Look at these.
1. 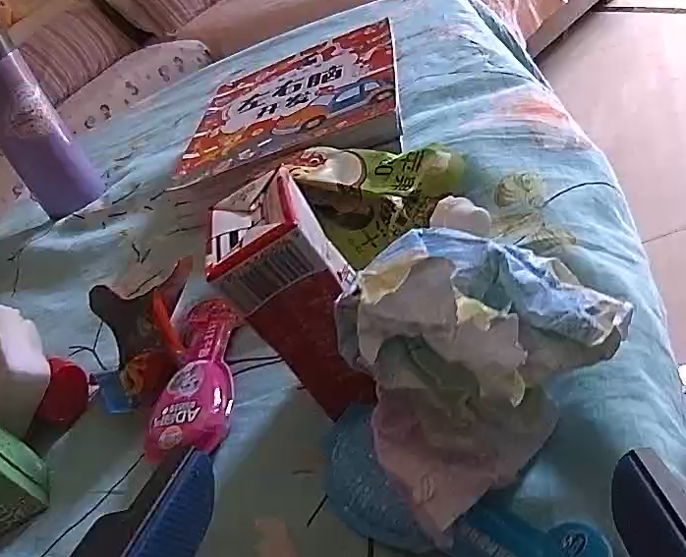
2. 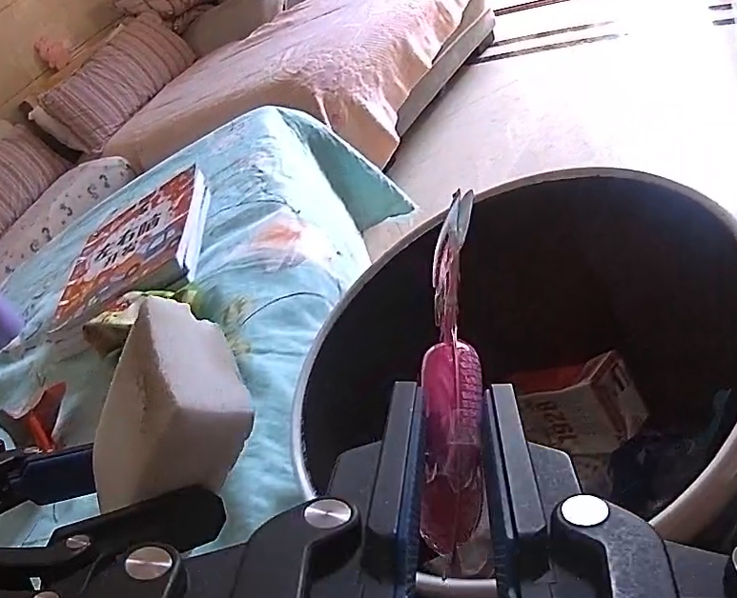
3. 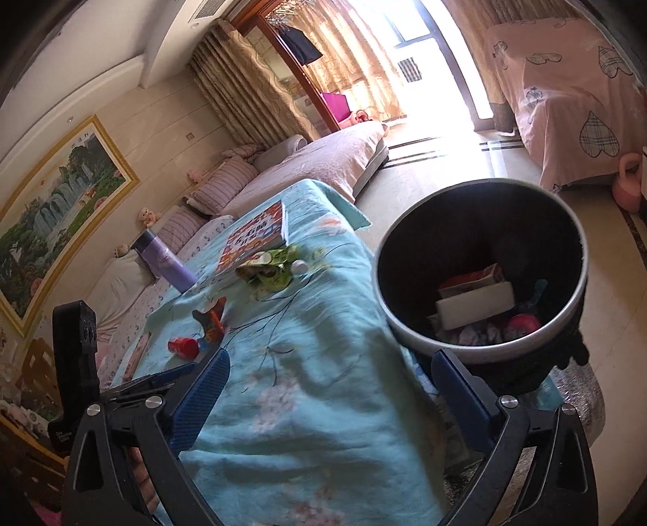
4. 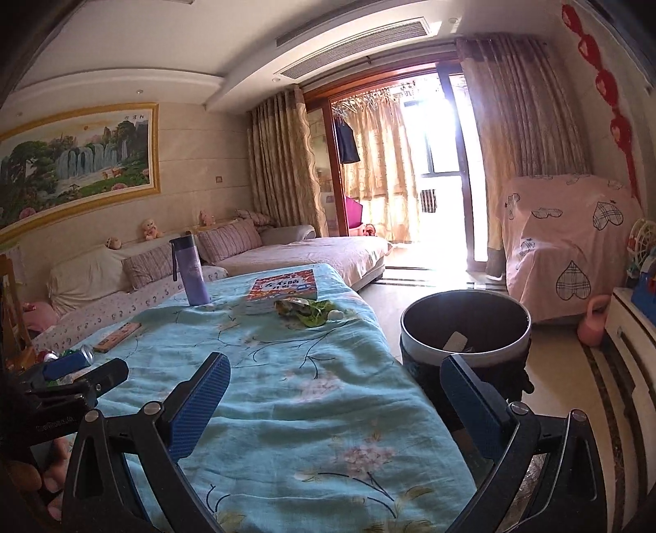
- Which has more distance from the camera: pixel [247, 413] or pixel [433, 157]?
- pixel [433, 157]
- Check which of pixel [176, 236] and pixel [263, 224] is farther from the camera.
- pixel [263, 224]
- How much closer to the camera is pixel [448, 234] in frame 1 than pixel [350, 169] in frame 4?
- 362.3 centimeters
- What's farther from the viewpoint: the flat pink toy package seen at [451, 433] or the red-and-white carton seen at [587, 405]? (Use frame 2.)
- the red-and-white carton
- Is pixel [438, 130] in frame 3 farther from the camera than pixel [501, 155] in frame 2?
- yes
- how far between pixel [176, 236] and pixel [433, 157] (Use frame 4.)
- about 344.1 centimeters
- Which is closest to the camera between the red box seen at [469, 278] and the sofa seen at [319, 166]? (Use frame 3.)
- the red box
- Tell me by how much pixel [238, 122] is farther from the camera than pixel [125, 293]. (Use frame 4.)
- about 118.1 centimeters
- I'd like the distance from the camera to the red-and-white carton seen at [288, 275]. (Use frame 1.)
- about 17.9 centimeters
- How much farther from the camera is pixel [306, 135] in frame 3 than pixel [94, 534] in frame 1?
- 211.5 centimeters
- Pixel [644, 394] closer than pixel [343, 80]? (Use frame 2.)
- yes
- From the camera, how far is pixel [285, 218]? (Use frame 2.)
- about 46.7 centimeters
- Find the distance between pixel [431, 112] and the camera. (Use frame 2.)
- about 170.5 centimeters
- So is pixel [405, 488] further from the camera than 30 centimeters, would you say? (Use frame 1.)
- no
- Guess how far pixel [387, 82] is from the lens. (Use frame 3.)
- about 249.1 centimeters
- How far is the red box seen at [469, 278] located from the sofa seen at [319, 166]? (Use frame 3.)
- about 123.7 centimeters
